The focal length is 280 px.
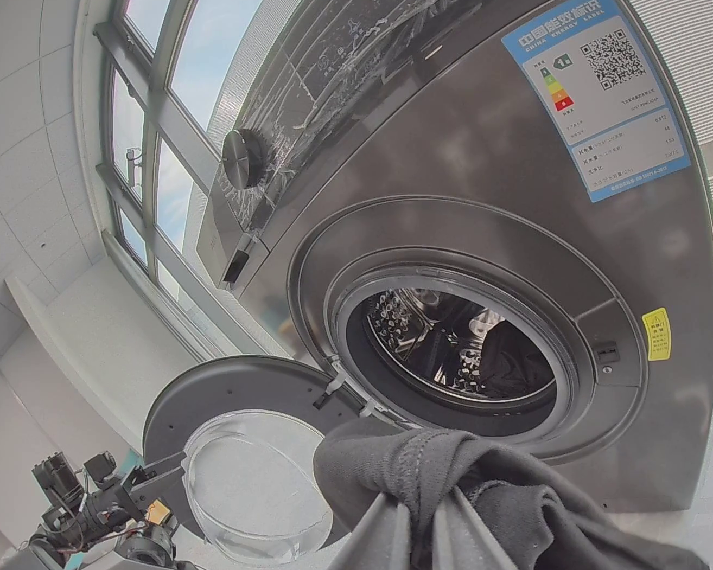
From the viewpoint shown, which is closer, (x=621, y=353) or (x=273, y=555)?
(x=621, y=353)

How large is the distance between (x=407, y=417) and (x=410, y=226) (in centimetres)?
34.2

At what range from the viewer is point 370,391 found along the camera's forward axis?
1.481ft

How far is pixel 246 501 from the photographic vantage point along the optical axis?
39.8 cm

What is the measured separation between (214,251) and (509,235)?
16.31 inches

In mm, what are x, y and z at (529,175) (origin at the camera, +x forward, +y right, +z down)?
(151, 104, -72)

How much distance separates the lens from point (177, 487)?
0.397 m

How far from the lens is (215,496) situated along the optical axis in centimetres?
39.8

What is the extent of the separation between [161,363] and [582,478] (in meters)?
4.157

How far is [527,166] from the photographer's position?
0.149 meters

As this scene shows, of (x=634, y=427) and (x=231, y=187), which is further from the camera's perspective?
(x=231, y=187)

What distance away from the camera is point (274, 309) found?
447mm

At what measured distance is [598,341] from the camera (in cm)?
18.1

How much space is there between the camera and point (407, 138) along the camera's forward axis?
184 mm

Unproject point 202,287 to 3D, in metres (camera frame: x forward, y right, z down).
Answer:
(2.597, -1.465, -0.009)

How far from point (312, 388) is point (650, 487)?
1.859 ft

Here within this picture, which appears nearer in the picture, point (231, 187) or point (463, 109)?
point (463, 109)
